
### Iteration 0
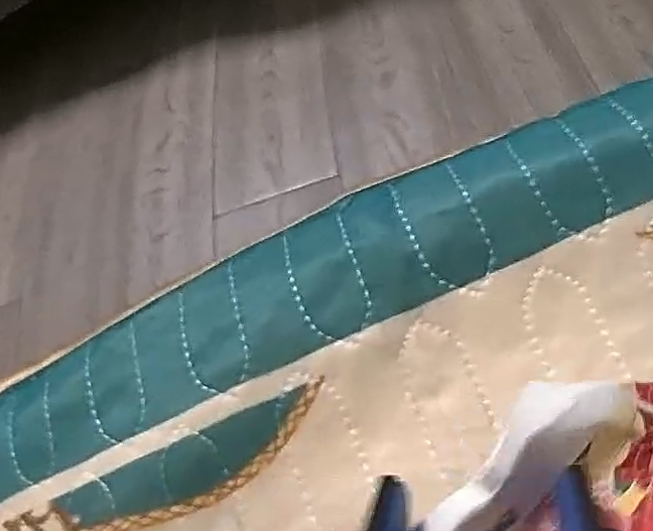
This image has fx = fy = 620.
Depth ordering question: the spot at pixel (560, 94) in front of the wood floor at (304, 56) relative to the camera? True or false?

True.

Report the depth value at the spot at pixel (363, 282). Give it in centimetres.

17.5

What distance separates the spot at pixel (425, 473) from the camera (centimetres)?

15.4


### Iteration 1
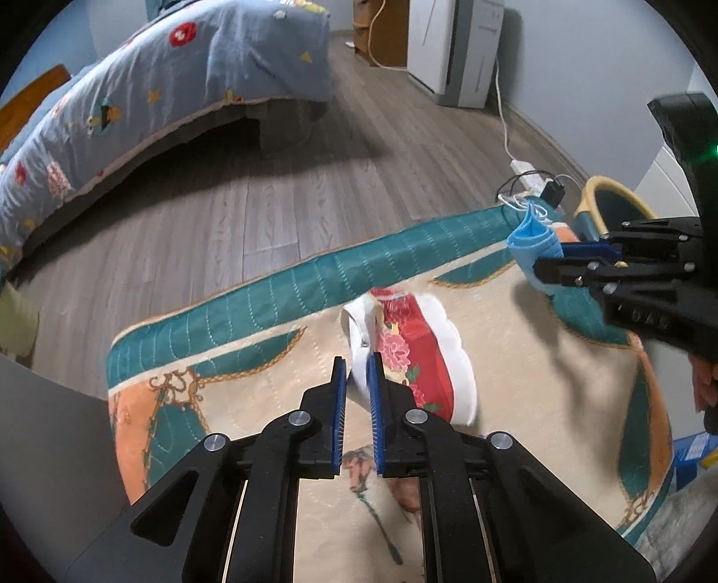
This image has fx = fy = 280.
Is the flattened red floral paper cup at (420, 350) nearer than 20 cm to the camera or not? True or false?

True.

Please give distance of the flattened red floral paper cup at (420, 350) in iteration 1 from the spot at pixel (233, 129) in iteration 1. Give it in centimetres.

101.6

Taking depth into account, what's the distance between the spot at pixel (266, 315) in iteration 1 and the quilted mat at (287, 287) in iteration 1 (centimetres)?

2.7

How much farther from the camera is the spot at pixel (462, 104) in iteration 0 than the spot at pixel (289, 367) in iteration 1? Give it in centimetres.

34.7

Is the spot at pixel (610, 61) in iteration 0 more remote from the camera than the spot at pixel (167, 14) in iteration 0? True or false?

False.

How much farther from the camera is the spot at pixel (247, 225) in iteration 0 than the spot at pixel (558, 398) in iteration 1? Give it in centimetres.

36.7

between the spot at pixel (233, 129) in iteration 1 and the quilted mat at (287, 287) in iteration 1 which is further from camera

spot at pixel (233, 129) in iteration 1

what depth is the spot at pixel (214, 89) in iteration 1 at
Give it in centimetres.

44.9

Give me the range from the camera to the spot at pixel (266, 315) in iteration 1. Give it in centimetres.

19.3

